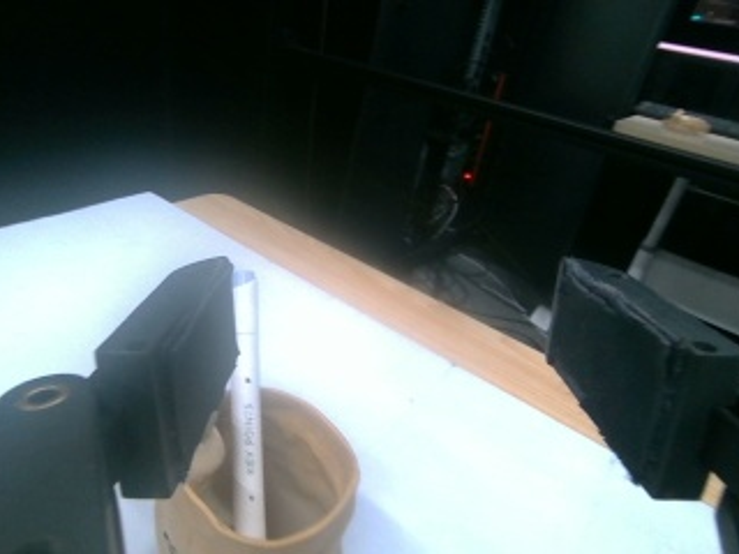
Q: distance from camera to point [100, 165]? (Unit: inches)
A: approx. 46.3 in
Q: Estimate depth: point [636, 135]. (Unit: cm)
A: approx. 102.2 cm
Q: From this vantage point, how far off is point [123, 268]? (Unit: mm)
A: approx. 420 mm
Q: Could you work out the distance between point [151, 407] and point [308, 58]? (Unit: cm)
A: approx. 133.2 cm
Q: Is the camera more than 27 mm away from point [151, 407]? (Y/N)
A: Y
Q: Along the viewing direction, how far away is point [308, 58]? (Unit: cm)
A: approx. 126.3 cm
